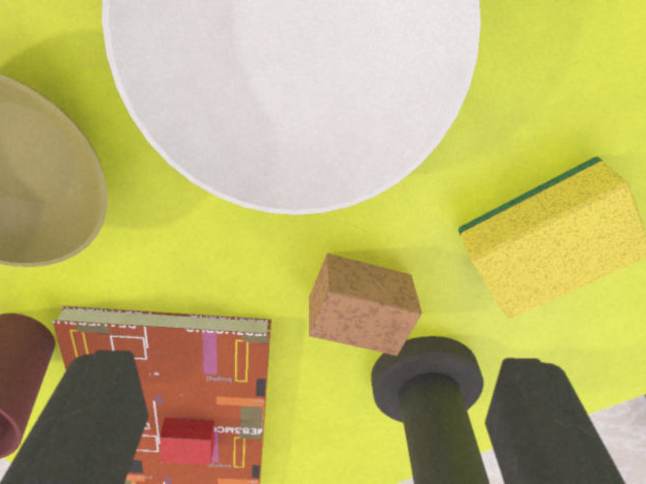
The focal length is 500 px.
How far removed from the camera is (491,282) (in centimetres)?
31.8

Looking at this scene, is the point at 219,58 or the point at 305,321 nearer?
the point at 219,58

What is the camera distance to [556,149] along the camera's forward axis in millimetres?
308

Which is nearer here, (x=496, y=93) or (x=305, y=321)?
(x=496, y=93)

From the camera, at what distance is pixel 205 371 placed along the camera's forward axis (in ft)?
1.275

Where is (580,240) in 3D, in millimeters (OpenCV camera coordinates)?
(155, -1, 301)

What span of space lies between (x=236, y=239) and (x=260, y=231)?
0.018 metres

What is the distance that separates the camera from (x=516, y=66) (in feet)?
0.914

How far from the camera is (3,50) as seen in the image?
267mm

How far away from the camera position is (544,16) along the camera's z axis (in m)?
0.265

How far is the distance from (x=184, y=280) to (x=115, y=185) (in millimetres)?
84

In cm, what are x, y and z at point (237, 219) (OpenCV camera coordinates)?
(-5.7, -1.5, 33.0)

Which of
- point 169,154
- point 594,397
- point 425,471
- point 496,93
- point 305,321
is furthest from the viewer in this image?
point 594,397

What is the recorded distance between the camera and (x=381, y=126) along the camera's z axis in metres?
0.282

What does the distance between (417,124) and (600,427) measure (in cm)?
171.1

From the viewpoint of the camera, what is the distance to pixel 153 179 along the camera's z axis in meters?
0.312

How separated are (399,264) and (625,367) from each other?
0.754 feet
